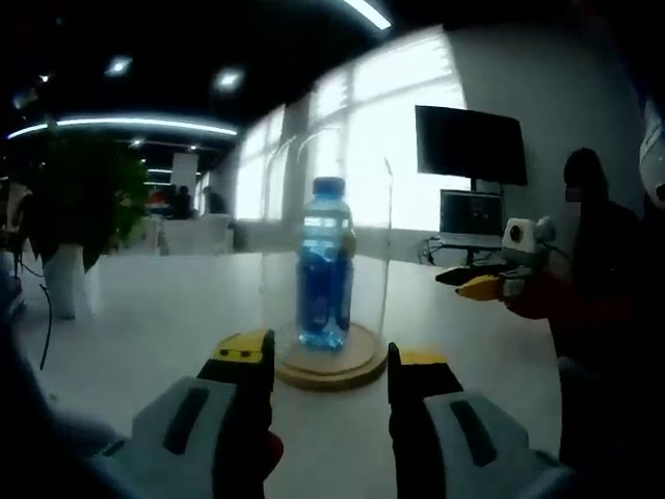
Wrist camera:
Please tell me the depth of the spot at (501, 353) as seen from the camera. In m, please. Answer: 0.230 m
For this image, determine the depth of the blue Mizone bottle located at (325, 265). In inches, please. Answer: 9.4 in
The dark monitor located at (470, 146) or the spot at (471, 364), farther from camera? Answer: the dark monitor located at (470, 146)
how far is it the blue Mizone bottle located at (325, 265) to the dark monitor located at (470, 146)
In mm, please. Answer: 1073 mm
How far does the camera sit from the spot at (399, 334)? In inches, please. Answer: 13.2 in
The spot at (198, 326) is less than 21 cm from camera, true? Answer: no
